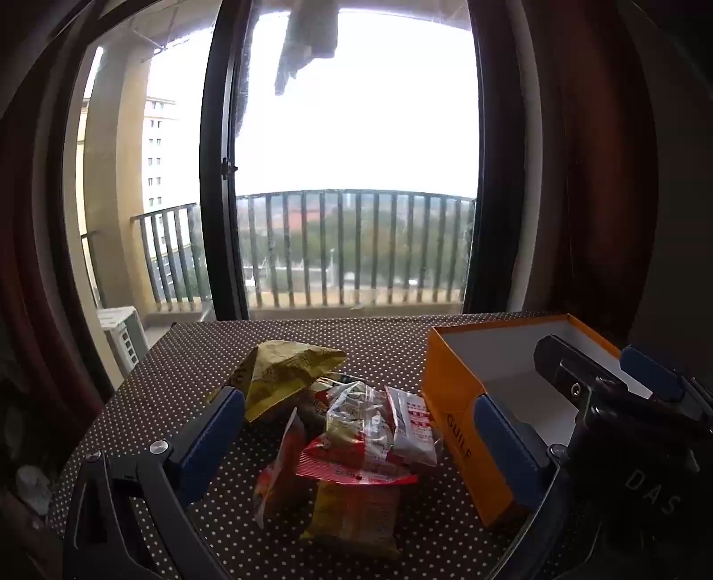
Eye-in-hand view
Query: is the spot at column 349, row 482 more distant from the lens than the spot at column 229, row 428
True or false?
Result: True
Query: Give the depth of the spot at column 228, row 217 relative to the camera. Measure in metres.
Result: Approx. 0.616 m
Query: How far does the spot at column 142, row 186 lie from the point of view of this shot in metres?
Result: Approx. 1.476 m
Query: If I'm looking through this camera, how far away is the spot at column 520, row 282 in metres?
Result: Approx. 0.676 m
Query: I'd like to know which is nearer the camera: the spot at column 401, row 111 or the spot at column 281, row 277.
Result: The spot at column 401, row 111
